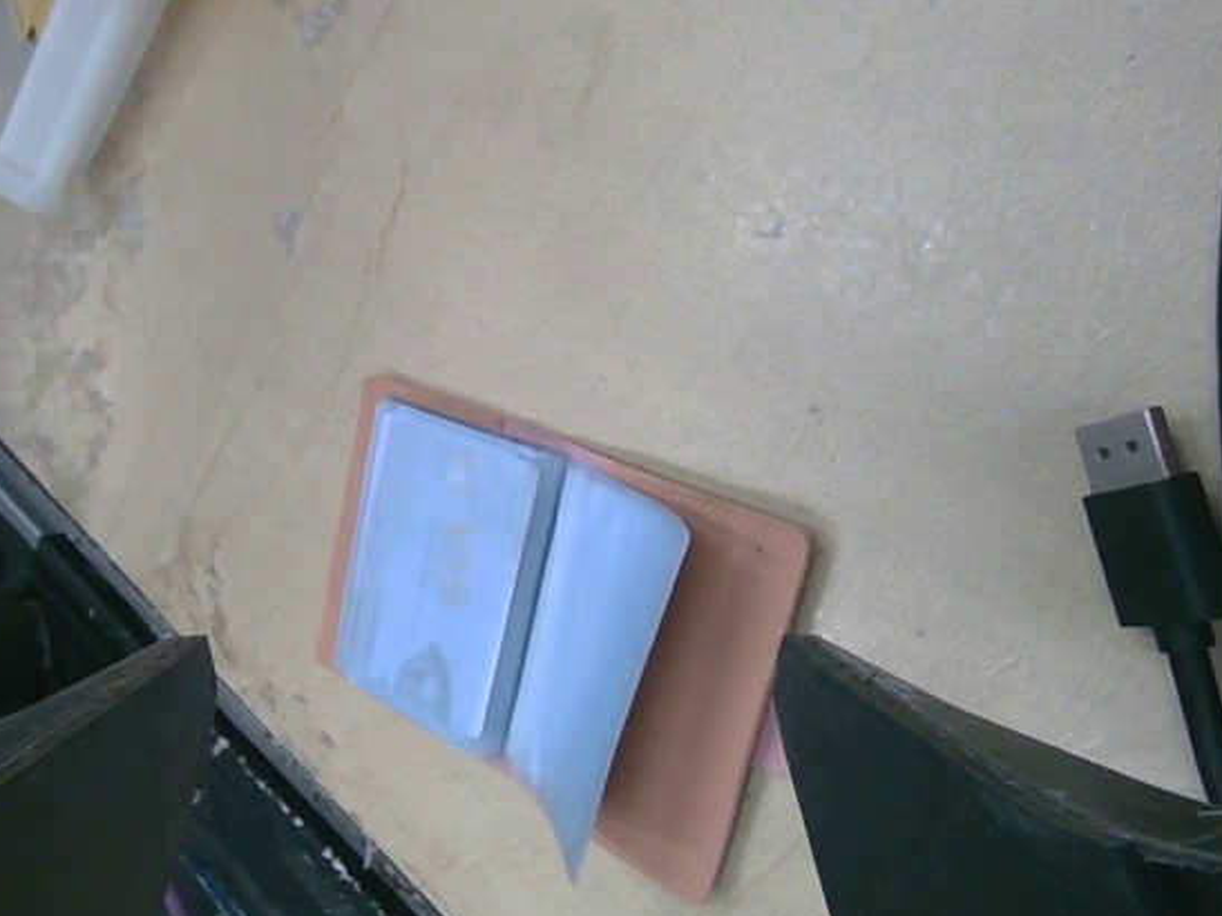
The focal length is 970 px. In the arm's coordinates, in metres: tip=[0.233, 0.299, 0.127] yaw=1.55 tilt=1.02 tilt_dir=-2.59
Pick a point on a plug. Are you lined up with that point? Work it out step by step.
Plug: at (1156, 548)
Spot straight below the gripper: (791, 600)
Offset right in the image ≈ 0.075 m
Offset up in the image ≈ 0.017 m
Image right, in the arm's axes = (cos(yaw), sin(yaw)) = (cos(1.55), sin(1.55)) = (0.021, 1.000)
Image up, in the arm's axes = (-sin(yaw), cos(yaw)) = (-1.000, 0.021)
Move = offset right × image right + offset up × image up = 0.075 × (0.021, 1.000) + 0.017 × (-1.000, 0.021) = (-0.015, 0.075) m
Target = tip + move = (0.233, 0.299) + (-0.015, 0.075) = (0.218, 0.374) m
Distance to move = √((-0.015)² + 0.075²) = 0.076 m
Lined up (within 0.02 m)? 0.076 ≥ 0.02, so no
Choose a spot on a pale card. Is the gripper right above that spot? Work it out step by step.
Pale card: at (441, 561)
Spot straight below the gripper: (791, 600)
Offset right in the image ≈ -0.107 m
Offset up in the image ≈ 0.004 m
Image right, in the arm's axes = (cos(yaw), sin(yaw)) = (cos(1.55), sin(1.55)) = (0.021, 1.000)
Image up, in the arm's axes = (-sin(yaw), cos(yaw)) = (-1.000, 0.021)
Move = offset right × image right + offset up × image up = -0.107 × (0.021, 1.000) + 0.004 × (-1.000, 0.021) = (-0.006, -0.107) m
Target = tip + move = (0.233, 0.299) + (-0.006, -0.107) = (0.227, 0.192) m
Distance to move = √((-0.006)² + (-0.107)²) = 0.107 m
Lined up (within 0.02 m)? 0.107 ≥ 0.02, so no
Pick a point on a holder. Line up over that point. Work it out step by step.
Holder: at (720, 635)
Spot straight below the gripper: (791, 600)
Offset right in the image ≈ -0.018 m
Offset up in the image ≈ -0.009 m
Image right, in the arm's axes = (cos(yaw), sin(yaw)) = (cos(1.55), sin(1.55)) = (0.021, 1.000)
Image up, in the arm's axes = (-sin(yaw), cos(yaw)) = (-1.000, 0.021)
Move = offset right × image right + offset up × image up = -0.018 × (0.021, 1.000) + (-0.009) × (-1.000, 0.021) = (0.009, -0.018) m
Target = tip + move = (0.233, 0.299) + (0.009, -0.018) = (0.242, 0.281) m
Distance to move = √(0.009² + (-0.018)²) = 0.02012 m
Lined up before moving (within 0.02 m)? 0.02012 ≥ 0.02, so no
